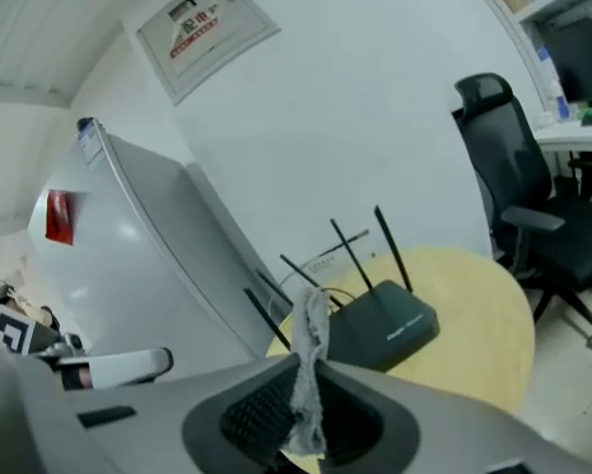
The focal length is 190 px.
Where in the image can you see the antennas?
[355,256]

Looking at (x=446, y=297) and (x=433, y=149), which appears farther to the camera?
(x=433, y=149)

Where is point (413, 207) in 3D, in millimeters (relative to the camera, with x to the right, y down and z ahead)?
(426, -116, 632)

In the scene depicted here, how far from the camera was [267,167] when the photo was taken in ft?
2.14

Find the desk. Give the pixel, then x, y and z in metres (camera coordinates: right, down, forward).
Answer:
[474,326], at (0.287, 0.141, 0.217)

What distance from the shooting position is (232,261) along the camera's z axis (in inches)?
32.79

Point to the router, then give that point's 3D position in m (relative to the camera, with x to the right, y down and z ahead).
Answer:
(385, 324), at (0.156, 0.153, 0.296)

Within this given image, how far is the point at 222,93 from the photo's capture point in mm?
599

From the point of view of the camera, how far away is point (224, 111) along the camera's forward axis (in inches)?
24.23

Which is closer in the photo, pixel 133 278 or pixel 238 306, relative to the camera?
pixel 133 278

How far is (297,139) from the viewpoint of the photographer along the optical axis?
621mm

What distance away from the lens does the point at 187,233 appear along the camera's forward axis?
1.964 ft

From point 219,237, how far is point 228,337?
510 millimetres

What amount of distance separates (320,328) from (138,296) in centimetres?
52.9

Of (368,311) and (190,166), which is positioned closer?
(368,311)

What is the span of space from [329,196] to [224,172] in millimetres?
384

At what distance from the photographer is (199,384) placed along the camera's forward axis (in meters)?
0.06

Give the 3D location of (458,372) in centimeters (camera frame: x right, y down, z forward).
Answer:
(22.6, 18.7, 17.6)

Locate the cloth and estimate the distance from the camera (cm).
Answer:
(312, 326), 10.7 cm

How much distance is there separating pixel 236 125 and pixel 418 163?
2.151 ft

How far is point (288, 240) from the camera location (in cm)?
71.0
